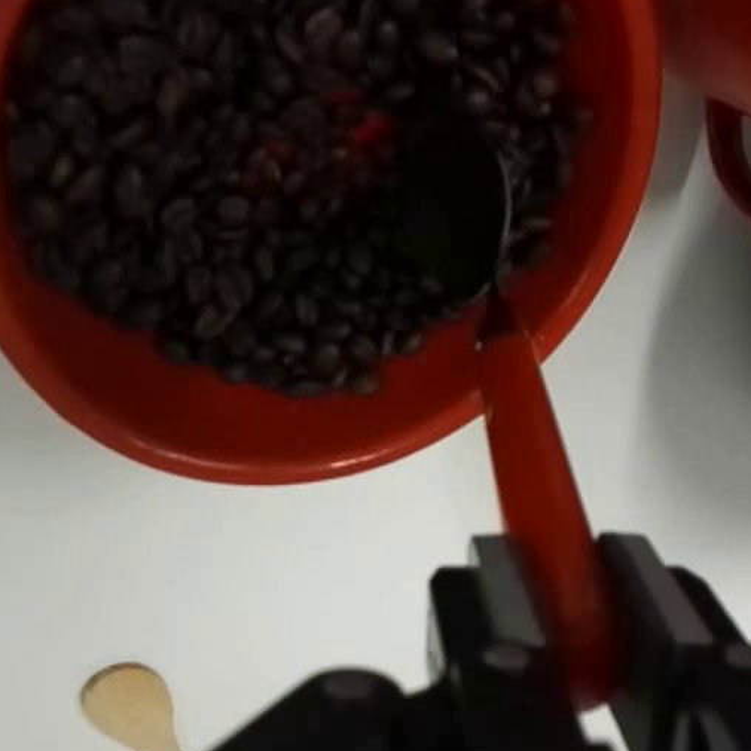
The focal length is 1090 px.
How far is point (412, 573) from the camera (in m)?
0.400
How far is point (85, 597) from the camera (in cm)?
35.6
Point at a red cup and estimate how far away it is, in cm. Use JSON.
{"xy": [744, 39], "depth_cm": 23.7}
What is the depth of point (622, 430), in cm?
39.2
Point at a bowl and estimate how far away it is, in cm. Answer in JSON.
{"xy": [281, 448], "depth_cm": 27.5}
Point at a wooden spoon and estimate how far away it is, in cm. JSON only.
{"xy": [134, 707], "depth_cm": 38.9}
